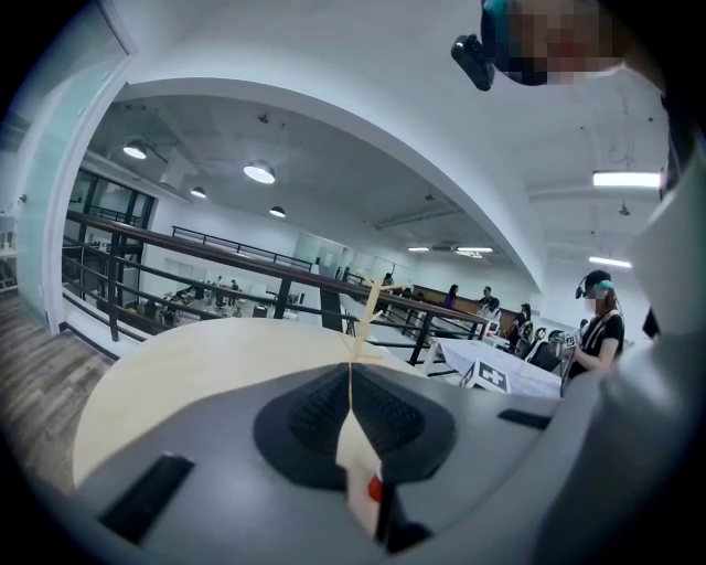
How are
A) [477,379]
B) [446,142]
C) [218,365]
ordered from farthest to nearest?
1. [446,142]
2. [218,365]
3. [477,379]

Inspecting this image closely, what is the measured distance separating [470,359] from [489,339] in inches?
66.55

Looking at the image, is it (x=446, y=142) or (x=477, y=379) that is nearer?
(x=477, y=379)

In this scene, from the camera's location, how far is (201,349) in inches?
14.42

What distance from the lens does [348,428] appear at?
0.992 ft

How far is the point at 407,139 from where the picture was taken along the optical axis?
1.02 meters

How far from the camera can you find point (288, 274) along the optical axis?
3.191 ft

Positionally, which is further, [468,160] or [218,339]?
[468,160]

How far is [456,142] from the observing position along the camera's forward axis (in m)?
1.25

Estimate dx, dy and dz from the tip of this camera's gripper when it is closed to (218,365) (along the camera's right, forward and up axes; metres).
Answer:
(-0.359, 0.236, -0.168)

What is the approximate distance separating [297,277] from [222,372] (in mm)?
714

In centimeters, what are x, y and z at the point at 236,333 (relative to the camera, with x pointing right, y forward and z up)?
(-41.6, 52.1, -18.5)

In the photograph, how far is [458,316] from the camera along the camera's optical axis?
5.305 ft

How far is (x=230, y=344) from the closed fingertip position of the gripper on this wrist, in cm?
54.2

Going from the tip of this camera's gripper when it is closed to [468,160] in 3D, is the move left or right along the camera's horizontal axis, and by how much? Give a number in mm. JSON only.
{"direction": "right", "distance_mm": 1250}

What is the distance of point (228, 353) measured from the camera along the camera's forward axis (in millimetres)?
408

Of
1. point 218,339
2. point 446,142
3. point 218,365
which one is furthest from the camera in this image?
point 446,142

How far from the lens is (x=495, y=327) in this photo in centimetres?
249.9

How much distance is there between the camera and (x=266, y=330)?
0.63 metres

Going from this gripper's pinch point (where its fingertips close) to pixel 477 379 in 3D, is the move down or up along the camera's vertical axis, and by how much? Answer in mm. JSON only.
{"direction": "down", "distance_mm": 78}

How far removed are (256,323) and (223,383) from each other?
0.37 meters

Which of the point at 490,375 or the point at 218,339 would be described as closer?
the point at 490,375

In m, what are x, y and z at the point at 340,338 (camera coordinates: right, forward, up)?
(-0.055, 0.800, -0.275)

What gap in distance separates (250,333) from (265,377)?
0.787 ft

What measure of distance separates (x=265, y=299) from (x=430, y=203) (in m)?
4.62

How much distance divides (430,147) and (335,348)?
5.533ft

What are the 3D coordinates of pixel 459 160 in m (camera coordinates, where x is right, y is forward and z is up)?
(1.082, 1.273, 1.227)
